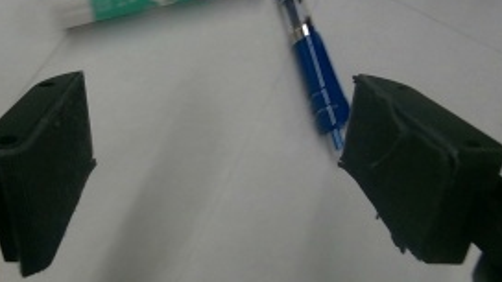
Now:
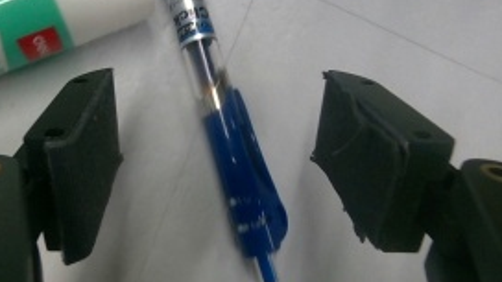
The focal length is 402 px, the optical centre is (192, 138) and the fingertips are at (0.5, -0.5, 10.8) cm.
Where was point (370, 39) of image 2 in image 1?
[406, 19]
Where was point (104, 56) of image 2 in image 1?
[230, 6]
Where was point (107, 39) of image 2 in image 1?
out of view
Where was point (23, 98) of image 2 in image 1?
[177, 26]
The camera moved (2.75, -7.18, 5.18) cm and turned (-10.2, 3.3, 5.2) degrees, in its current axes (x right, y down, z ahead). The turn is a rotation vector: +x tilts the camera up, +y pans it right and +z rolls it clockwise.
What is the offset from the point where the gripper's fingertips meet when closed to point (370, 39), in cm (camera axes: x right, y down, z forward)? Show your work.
Match in image 1: (406, 19)
Lens distortion: small
Corrected for the turn = (406, 19) rotated by (10.2, -3.3, -5.2) degrees = (377, -79)
Shift in y = -79 − 39 = -118 px
Pixels from centre = -79 − 138 = -217 px
Depth = (focal length × move down − pixels from centre × move ahead) ÷ shift = (402 × (-7.18) − (-217) × 5.18) ÷ (-118) = (-2886.36 − (-1124.06)) ÷ (-118) = -1762.3 ÷ (-118) = 14.9 cm
Right of the camera = (x − centre x) × depth ÷ focal length = (370 − 192) × 14.9 ÷ 402 = 6.6 cm
Down from the camera = (y − centre y) × depth ÷ focal length = (39 − 138) × 14.9 ÷ 402 = -3.7 cm
From the fingertips = (right, down, depth) − fingertips = (6.6, -3.7, 14.9) − (0.5, -0.5, 10.8) = (6.1, -3.2, 4.1) cm
Between the fingers? no
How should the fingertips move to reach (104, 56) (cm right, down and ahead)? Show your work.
Match in image 1: (230, 6)
Lens distortion: small
Corrected for the turn = (230, 6) rotated by (10.2, -3.3, -5.2) degrees = (192, -81)
Shift in y = -81 − 56 = -137 px
Pixels from centre = -81 − 138 = -219 px
Depth = (focal length × move down − pixels from centre × move ahead) ÷ shift = (402 × (-7.18) − (-219) × 5.18) ÷ (-137) = (-2886.36 − (-1134.42)) ÷ (-137) = -1751.94 ÷ (-137) = 12.8 cm
Right of the camera = (x − centre x) × depth ÷ focal length = (104 − 192) × 12.8 ÷ 402 = -2.8 cm
Down from the camera = (y − centre y) × depth ÷ focal length = (56 − 138) × 12.8 ÷ 402 = -2.6 cm
From the fingertips = (right, down, depth) − fingertips = (-2.8, -2.6, 12.8) − (0.5, -0.5, 10.8) = (-3.3, -2.1, 2.0) cm
Between the fingers? no
